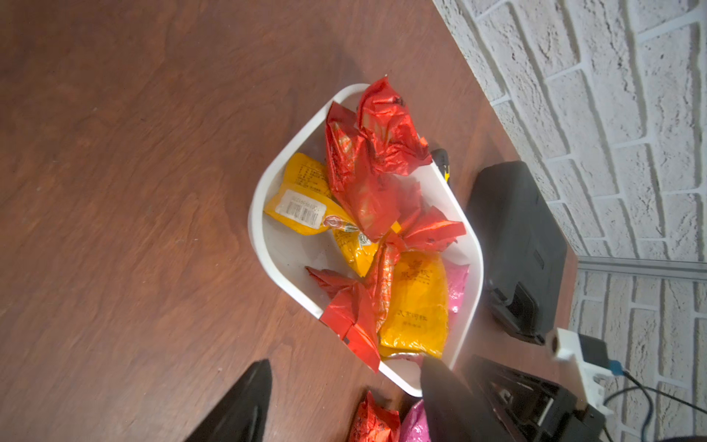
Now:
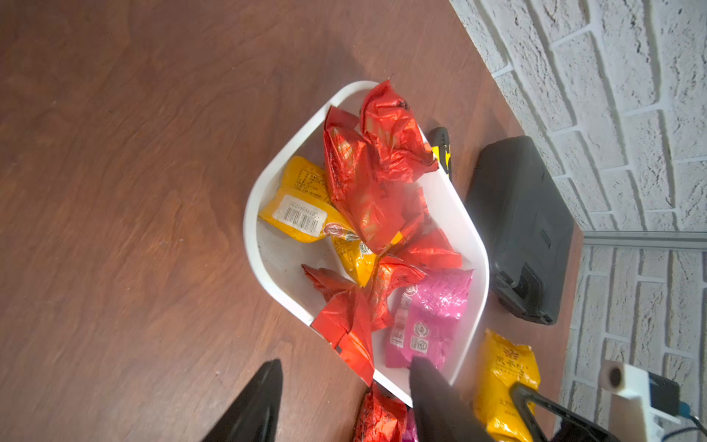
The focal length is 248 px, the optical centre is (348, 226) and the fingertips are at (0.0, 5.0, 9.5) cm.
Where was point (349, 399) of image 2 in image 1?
[344, 406]
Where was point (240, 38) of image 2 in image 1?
[261, 60]
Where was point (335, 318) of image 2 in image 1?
[341, 312]
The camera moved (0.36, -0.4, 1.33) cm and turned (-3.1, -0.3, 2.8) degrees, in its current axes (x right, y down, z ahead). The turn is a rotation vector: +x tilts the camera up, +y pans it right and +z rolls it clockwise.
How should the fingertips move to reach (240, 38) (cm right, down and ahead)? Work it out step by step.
Same point in image 1: (261, 60)
Lens distortion: small
Without the rotation = (261, 60) rotated by (3.1, 0.3, -2.8) degrees = (251, 45)
Disparity in x = 251 - 240 = 11 px
Pixels from centre = 251 - 348 = -97 px
Depth = (focal length * move right - pixels from centre * move ahead) / disparity = (248 * 0.36 - (-97) * 1.33) / 11 = (89.28 - (-129.01)) / 11 = 218.29 / 11 = 19.8 cm
Right of the camera ~ -8.7 cm
Down from the camera ~ -14.2 cm
Offset = (right, down, depth) - fingertips = (-8.7, -14.2, 19.8) - (0.0, 5.0, 9.5) = (-8.7, -19.2, 10.3) cm
Would the fingertips close on that exact spot? no
